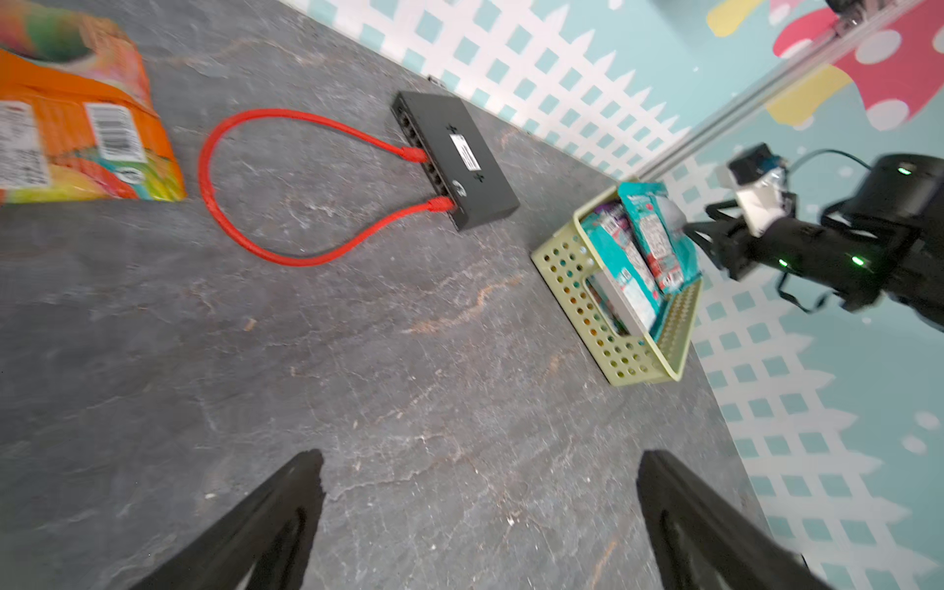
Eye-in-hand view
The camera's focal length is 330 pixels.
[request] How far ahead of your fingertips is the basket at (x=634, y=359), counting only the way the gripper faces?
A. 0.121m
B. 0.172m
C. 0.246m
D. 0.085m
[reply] C. 0.246m
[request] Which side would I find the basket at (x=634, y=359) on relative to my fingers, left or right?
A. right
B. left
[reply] A. right
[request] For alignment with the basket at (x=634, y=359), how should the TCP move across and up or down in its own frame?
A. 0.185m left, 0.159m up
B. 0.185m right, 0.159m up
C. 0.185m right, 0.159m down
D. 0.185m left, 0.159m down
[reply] C. 0.185m right, 0.159m down
